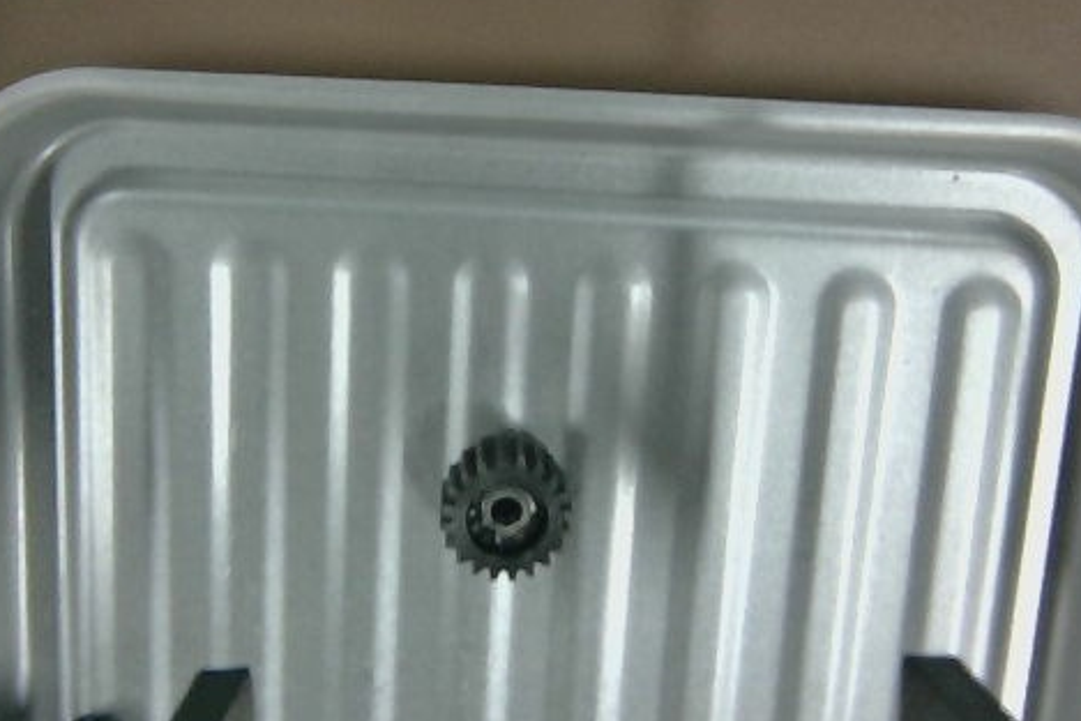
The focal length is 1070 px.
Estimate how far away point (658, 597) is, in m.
0.187
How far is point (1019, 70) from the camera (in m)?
0.172
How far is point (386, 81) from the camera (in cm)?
16.5
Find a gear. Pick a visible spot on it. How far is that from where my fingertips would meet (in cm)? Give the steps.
Where the fingertips would meet: pixel (569, 685), depth ~ 16.0 cm
Gear: pixel (503, 496), depth ~ 17.6 cm
Ahead = object depth - fingertip depth = 17.6 - 16.0 = 1.6 cm
Right of the fingertips ~ -1.0 cm
Down from the fingertips ~ -2.5 cm
Straight-line distance = sqrt(ahead**2 + right**2 + down**2) = sqrt(1.6**2 + (-1.0)**2 + (-2.5)**2) = 3.1 cm
